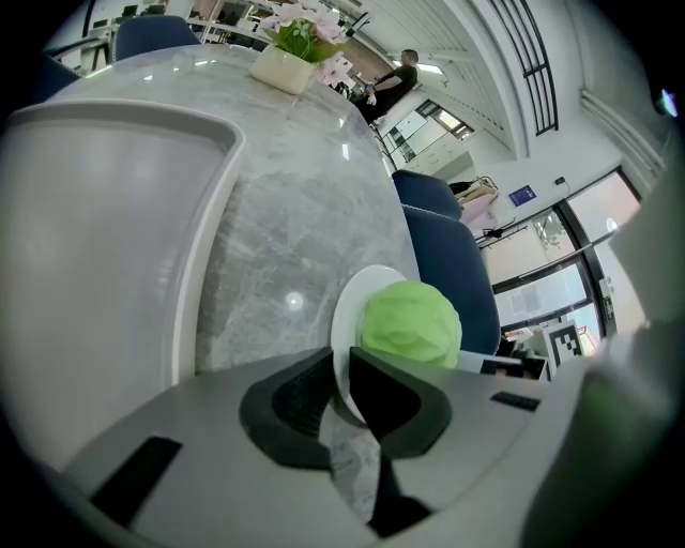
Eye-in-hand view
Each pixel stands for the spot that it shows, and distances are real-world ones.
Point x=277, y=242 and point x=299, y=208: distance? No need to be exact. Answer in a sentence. The distance is about 2 inches.
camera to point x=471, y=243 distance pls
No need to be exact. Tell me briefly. Close to 11 inches.
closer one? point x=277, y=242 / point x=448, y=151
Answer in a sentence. Point x=277, y=242 is the nearer one.
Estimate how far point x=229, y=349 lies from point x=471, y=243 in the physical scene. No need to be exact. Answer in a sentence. My estimate is 15 inches.
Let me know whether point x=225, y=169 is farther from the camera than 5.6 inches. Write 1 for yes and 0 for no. 0
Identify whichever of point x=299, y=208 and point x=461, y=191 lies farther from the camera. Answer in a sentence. Point x=461, y=191 is the farther one.
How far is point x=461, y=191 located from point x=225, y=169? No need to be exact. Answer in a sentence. They're about 134 inches apart.
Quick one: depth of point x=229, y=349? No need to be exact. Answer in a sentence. It's 3 inches away.
